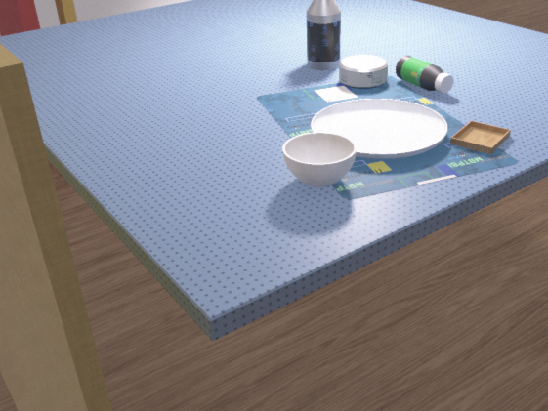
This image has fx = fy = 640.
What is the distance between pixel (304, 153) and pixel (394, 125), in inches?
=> 7.3
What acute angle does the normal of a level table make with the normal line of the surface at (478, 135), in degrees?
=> 0
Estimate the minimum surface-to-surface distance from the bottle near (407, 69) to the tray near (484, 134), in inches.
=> 4.6
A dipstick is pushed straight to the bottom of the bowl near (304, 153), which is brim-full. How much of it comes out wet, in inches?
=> 1.7
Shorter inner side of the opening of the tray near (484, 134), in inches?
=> 2.2
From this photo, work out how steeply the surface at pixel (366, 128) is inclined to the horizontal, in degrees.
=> 0
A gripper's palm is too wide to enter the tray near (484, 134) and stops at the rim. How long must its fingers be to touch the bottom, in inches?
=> 0.3
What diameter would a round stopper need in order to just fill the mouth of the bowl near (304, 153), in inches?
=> 3.4
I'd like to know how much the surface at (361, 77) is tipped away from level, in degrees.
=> 89
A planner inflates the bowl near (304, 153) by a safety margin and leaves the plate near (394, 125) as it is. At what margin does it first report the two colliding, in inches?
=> 0.8
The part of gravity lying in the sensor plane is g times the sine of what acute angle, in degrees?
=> 59
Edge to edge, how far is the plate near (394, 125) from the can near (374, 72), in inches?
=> 3.3
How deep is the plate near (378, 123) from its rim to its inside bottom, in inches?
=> 0.6
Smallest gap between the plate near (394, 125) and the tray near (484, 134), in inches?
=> 0.3
